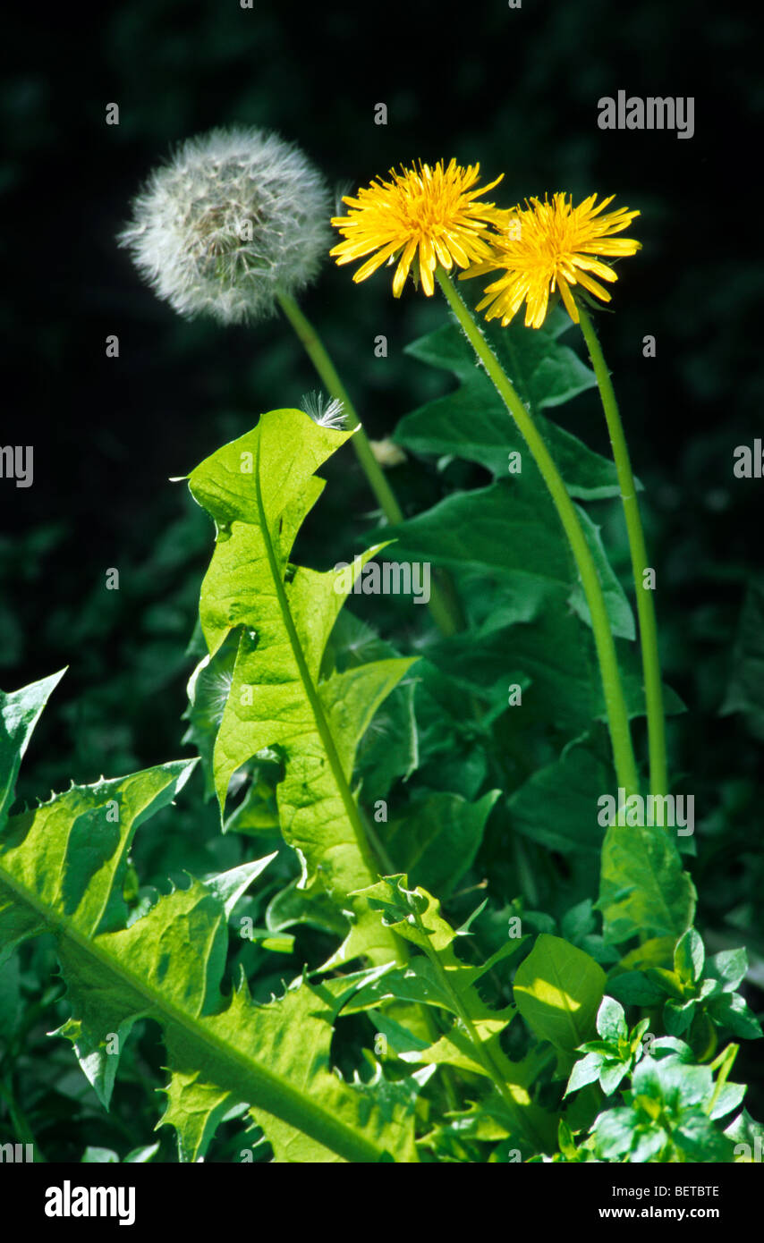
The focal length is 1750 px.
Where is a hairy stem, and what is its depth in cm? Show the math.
Position in the image: (636, 563)
Edges: (580, 306), (666, 790)
Size in the image = √((666 − 580)² + (790 − 306)²) = 492 px
True size ≈ 11.4 cm
Distance from the camera = focal length × true size ÷ size in the image = 1750 × 11.4 ÷ 492 = 40.5 cm
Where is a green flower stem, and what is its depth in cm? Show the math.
Position in the image: (573, 538)
Edges: (439, 266), (637, 792)
Size in the image = √((637 − 439)² + (792 − 266)²) = 562 px
True size ≈ 12.8 cm
Distance from the camera = focal length × true size ÷ size in the image = 1750 × 12.8 ÷ 562 = 39.9 cm
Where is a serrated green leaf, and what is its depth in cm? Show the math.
Position in the image: (290, 653)
Edges: (249, 433), (346, 955)
Size in the image = √((346 − 249)² + (955 − 433)²) = 531 px
True size ≈ 12.2 cm
Distance from the camera = focal length × true size ÷ size in the image = 1750 × 12.2 ÷ 531 = 40.2 cm
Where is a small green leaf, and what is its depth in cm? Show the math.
Position in the image: (559, 992)
Edges: (547, 934), (570, 1052)
Size in the image = √((570 − 547)² + (1052 − 934)²) = 120 px
True size ≈ 2.7 cm
Distance from the camera = focal length × true size ÷ size in the image = 1750 × 2.7 ÷ 120 = 39.4 cm
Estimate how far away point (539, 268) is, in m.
0.380
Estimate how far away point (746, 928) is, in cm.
51.2
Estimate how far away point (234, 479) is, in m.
0.388
